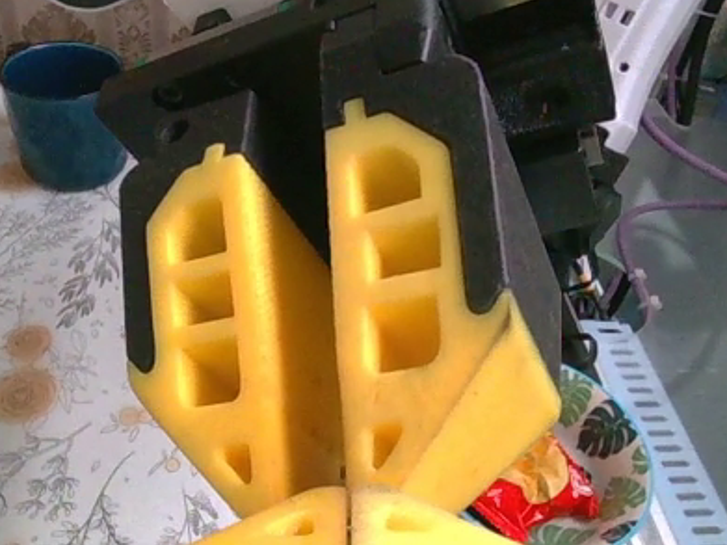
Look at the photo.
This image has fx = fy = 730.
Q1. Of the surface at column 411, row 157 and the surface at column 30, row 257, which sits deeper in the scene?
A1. surface at column 30, row 257

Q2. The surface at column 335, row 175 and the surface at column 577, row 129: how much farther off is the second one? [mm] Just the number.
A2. 35

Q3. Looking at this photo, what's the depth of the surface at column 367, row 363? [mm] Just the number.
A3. 101

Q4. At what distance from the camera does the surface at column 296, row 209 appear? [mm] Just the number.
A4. 135

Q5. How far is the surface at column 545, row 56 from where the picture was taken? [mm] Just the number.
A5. 137

